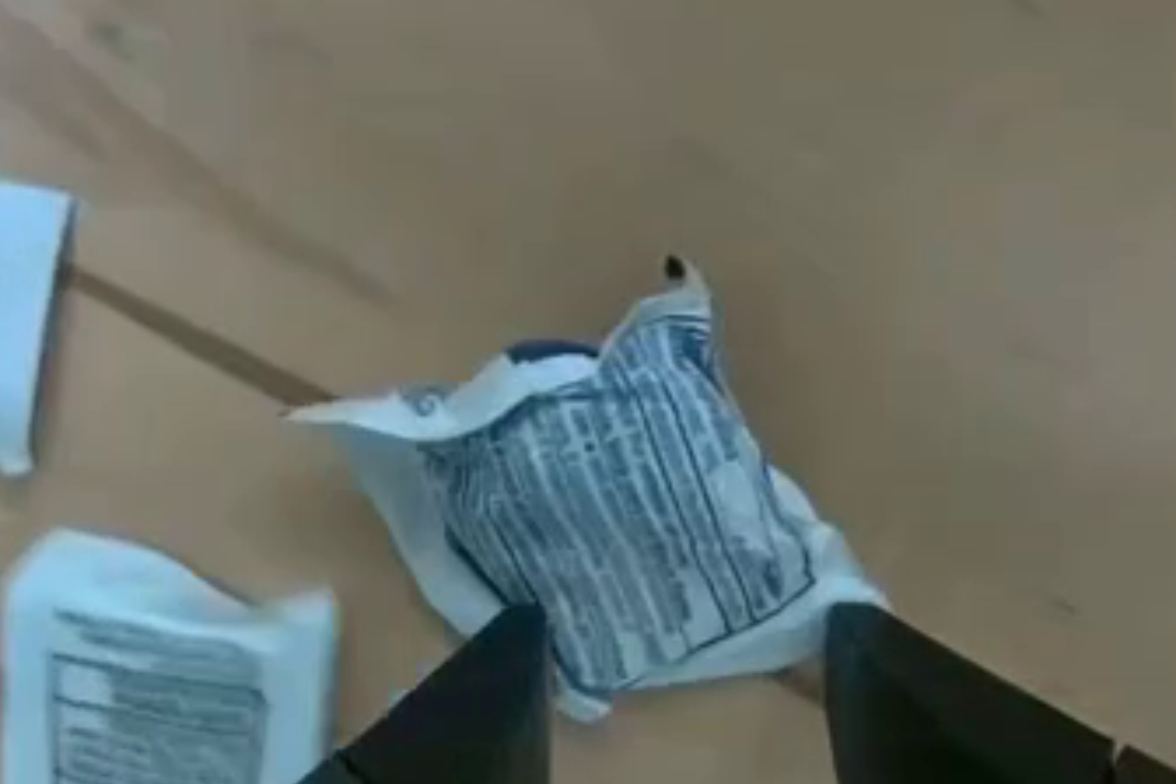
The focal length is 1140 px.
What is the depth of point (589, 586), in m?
0.109
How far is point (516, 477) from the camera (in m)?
0.107
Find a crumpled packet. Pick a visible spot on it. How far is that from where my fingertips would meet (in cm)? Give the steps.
Where the fingertips would meet: at (709, 673), depth ~ 10.9 cm
Crumpled packet: at (614, 533), depth ~ 10.7 cm
Ahead = object depth - fingertip depth = 10.7 - 10.9 = -0.2 cm
Right of the fingertips ~ -0.9 cm
Down from the fingertips ~ -1.3 cm
Straight-line distance = sqrt(ahead**2 + right**2 + down**2) = sqrt((-0.2)**2 + (-0.9)**2 + (-1.3)**2) = 1.6 cm
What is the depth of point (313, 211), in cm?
11.3
